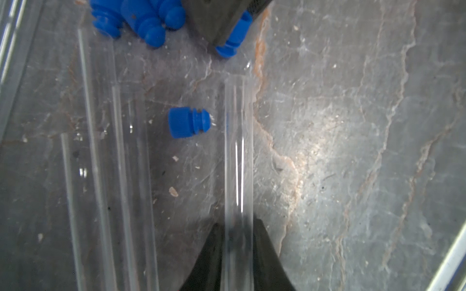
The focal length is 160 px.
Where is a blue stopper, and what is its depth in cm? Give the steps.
Position in the image: (188, 121)
Edges: (168, 123), (210, 120)
Span in the image = sqrt((210 - 168)**2 + (123 - 120)**2) = 42 px
True span ~ 2.2 cm
Depth = focal length * true span / span in the image = 160 * 2.2 / 42 = 8.4 cm
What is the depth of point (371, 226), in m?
0.095
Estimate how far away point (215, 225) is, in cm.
8.8
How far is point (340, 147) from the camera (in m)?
0.095
